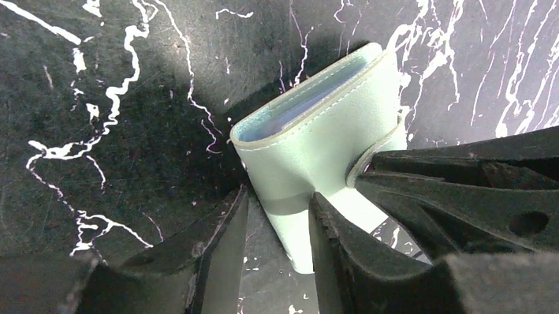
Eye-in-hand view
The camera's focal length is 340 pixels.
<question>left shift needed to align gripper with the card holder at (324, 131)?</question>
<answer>no</answer>
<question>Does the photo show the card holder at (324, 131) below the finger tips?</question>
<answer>No.</answer>
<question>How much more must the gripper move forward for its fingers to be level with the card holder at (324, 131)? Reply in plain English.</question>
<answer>Along the gripper's pointing direction, the card holder at (324, 131) lies ahead of the fingertips by 0.3 inches.</answer>
